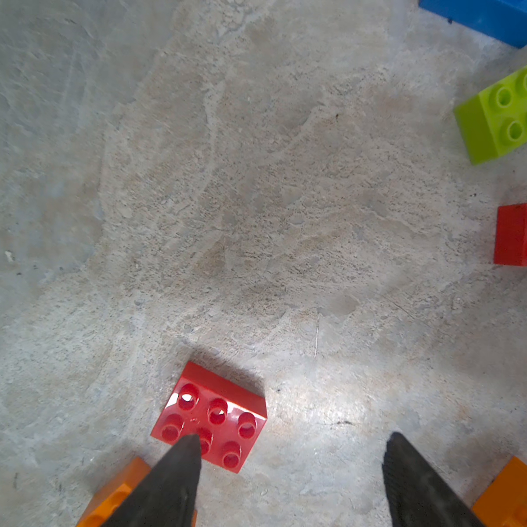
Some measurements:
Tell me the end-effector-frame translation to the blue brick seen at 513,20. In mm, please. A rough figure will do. 109 right, then 127 up, then 120 forward
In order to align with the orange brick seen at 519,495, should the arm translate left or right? right
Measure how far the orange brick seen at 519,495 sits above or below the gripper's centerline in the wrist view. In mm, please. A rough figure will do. 103 down
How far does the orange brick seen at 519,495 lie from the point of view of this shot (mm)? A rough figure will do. 178
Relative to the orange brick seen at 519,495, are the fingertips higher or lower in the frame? higher
